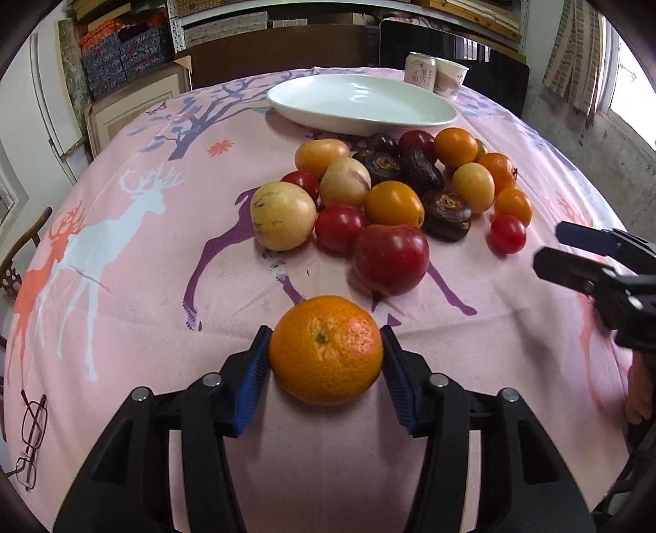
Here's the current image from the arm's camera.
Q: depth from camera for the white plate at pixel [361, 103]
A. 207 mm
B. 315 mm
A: B.
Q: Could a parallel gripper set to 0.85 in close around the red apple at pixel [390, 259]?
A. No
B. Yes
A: A.
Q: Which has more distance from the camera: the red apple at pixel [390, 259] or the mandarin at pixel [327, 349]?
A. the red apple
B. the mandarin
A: A.
